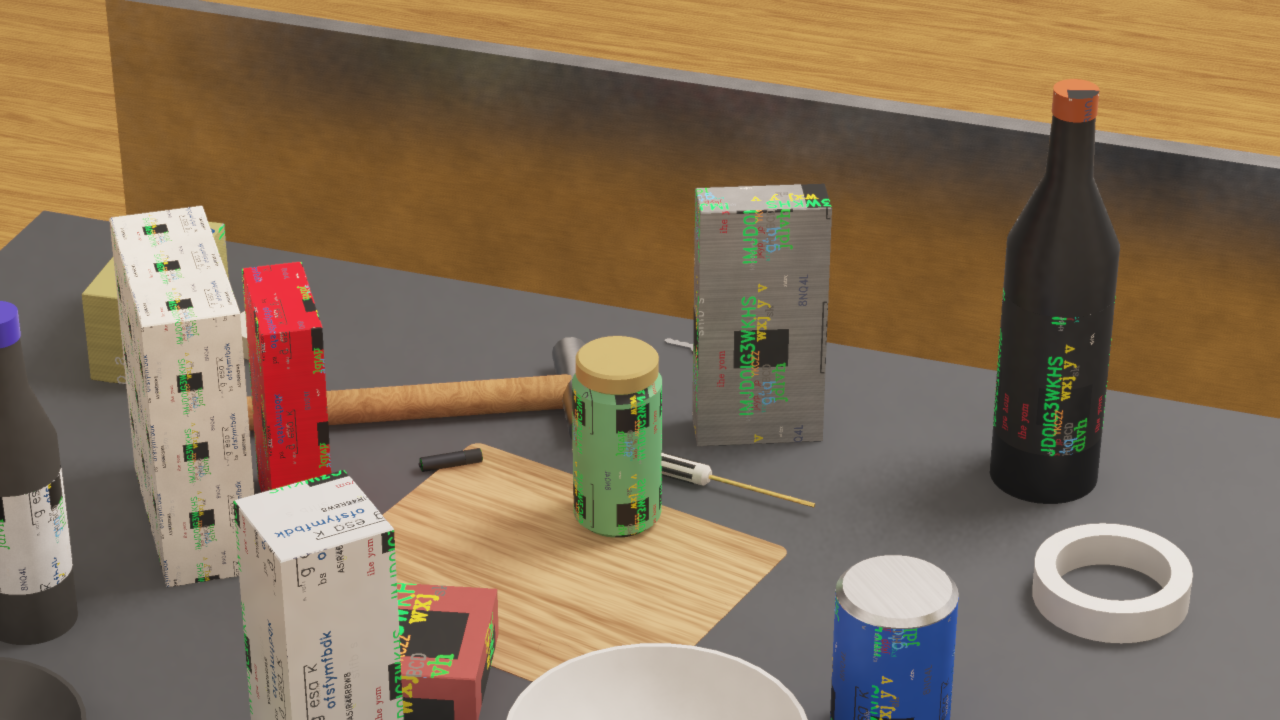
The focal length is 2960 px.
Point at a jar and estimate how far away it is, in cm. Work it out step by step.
Location: (617, 436)
Edges: (617, 336), (617, 537)
Apparent span = 537 - 336 = 201 px
Actual span ≈ 13.8 cm
Depth = focal length · actual span / apparent span = 2960 · 13.8 / 201 = 203.2 cm
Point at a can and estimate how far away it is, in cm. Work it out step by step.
Location: (893, 641)
Edges: (833, 636), (955, 641)
Apparent span = √((955 - 833)² + (641 - 636)²) = 122 px
Actual span ≈ 7.3 cm
Depth = focal length · actual span / apparent span = 2960 · 7.3 / 122 = 177.1 cm
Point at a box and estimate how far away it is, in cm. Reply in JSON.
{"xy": [286, 376], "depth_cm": 194.3}
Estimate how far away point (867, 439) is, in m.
2.13
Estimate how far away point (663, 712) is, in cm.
182.7
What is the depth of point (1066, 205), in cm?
196.1
